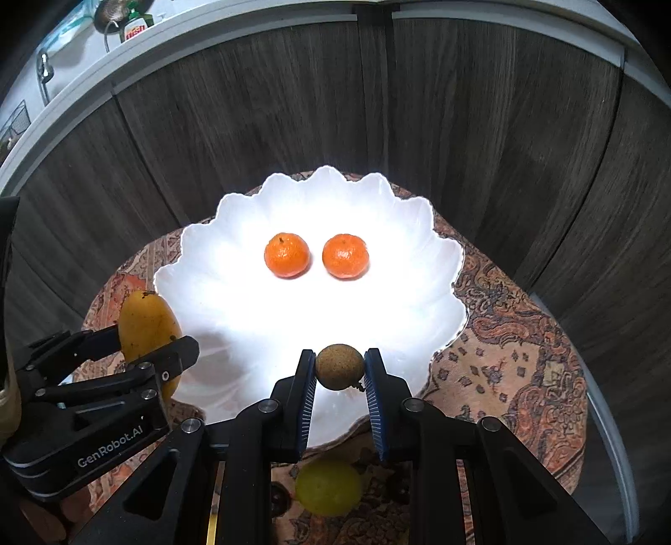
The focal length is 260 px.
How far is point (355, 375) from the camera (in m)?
0.11
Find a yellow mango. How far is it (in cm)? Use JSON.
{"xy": [146, 323], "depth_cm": 12.6}
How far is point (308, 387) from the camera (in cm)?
9.1
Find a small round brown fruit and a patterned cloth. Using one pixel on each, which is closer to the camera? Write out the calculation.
Small round brown fruit: pixel (339, 367), depth ≈ 10.8 cm
Patterned cloth: pixel (516, 364), depth ≈ 19.3 cm
Compare the depths: 10.8 < 19.3
Closer: small round brown fruit
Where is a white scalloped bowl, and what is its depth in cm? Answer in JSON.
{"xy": [209, 293], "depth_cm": 25.6}
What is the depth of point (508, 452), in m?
0.05
